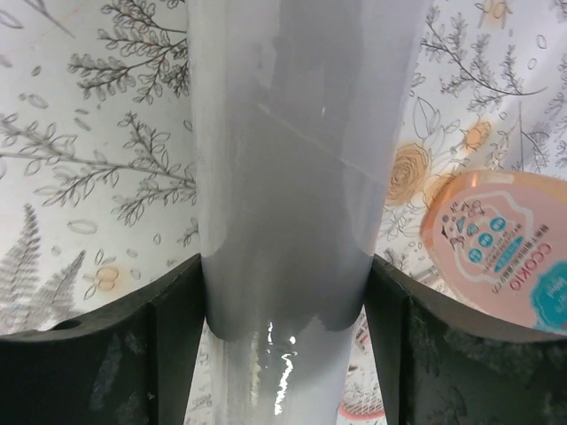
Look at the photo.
<question>distance from camera to the tube seen at <283, 133>? In inches, please.</question>
<answer>3.5 inches.</answer>
<question>how much further back is the bottle seen at <496, 252> compared to the surface at <114, 193>
In inches, please.</question>
<answer>1.8 inches.</answer>
<question>Give me the depth of the surface at <232, 376>. In inches, please.</question>
<answer>5.0 inches.</answer>
<question>how far away is the surface at <421, 343> from the camera in this shot
In inches, please.</question>
<answer>3.1 inches.</answer>
<question>How far away from the viewer does the surface at <418, 85> sit? In inches, please.</question>
<answer>6.8 inches.</answer>
<question>I'd like to know the distance between the bottle seen at <496, 252> and the tube seen at <283, 133>. In inches, please.</question>
<answer>6.1 inches.</answer>
<question>Next, the distance between the surface at <421, 343> and the surface at <224, 86>. In inches, please.</question>
<answer>3.1 inches.</answer>
<question>Figure out the depth difference between the surface at <186, 377> and the closer surface at <224, 86>
In inches, please.</question>
<answer>0.9 inches.</answer>
